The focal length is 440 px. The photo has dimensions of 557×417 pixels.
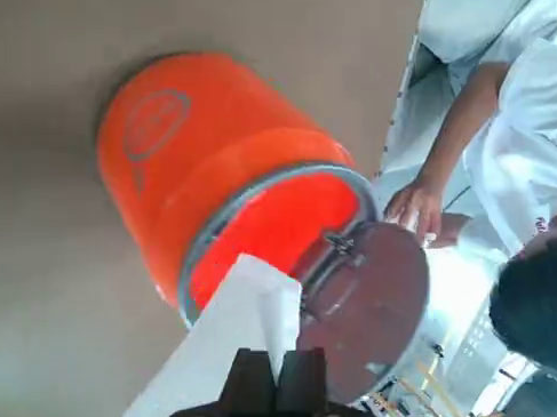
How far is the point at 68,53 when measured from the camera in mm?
368

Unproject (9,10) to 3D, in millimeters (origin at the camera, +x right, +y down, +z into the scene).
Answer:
(-192, -141, 336)

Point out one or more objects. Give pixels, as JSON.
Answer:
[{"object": "tissue", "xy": [227, 336]}]

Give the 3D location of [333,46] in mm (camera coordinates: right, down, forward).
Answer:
(60, -175, 482)

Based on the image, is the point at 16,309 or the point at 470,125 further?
the point at 470,125

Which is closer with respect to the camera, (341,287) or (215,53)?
(341,287)

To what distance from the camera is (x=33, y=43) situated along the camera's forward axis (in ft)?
1.16

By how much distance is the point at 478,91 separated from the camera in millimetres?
763

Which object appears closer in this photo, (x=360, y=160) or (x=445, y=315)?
(x=360, y=160)

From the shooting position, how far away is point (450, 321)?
299.8 centimetres

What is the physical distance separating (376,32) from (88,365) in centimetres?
53.1

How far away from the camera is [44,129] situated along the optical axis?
1.280 feet

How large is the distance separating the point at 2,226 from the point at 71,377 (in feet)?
0.80

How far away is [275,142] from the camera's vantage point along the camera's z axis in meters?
0.29

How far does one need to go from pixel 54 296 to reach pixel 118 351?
5.21 inches

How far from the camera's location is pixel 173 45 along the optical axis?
403 mm

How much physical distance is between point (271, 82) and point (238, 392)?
1.308ft

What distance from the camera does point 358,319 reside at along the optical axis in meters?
0.32
